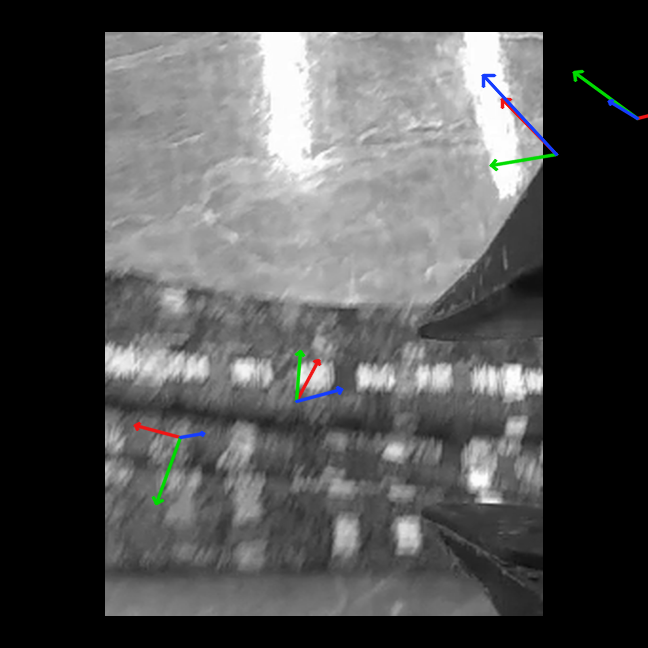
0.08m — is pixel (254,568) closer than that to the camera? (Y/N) N
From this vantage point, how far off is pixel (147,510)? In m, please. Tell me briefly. Roughly 0.150m.
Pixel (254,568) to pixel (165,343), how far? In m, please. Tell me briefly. Approximately 0.052m.
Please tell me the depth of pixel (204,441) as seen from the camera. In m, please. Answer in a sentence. The camera is 0.159m from pixel (204,441).
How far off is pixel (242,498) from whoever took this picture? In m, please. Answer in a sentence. Pixel (242,498) sits about 0.157m away.
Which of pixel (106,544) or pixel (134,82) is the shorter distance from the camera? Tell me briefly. Pixel (106,544).
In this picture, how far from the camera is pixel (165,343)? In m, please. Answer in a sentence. It's about 0.163m away.
